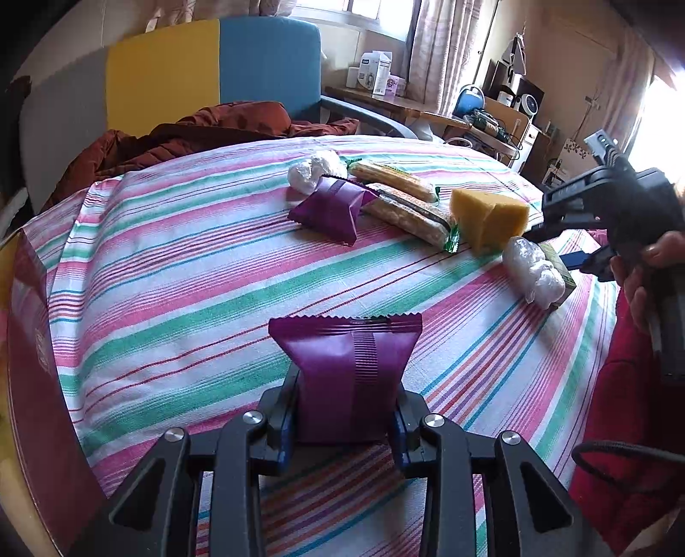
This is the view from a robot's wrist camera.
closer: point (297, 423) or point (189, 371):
point (297, 423)
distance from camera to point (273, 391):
0.095 m
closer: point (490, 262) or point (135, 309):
point (135, 309)
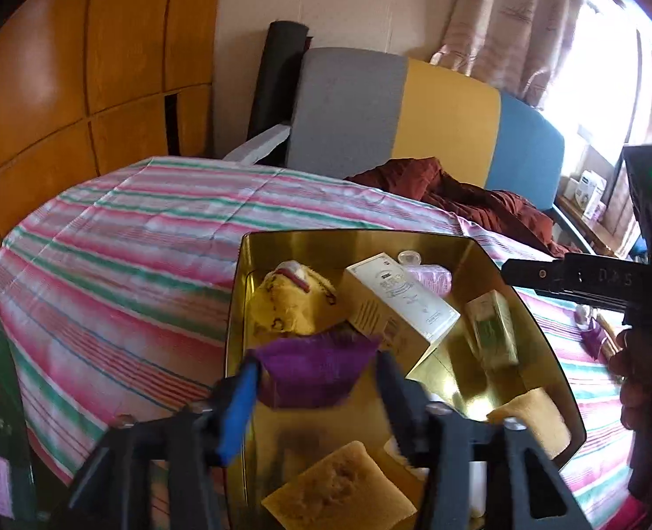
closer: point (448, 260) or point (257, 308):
point (257, 308)
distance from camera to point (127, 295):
0.239 m
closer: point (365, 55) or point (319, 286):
point (319, 286)
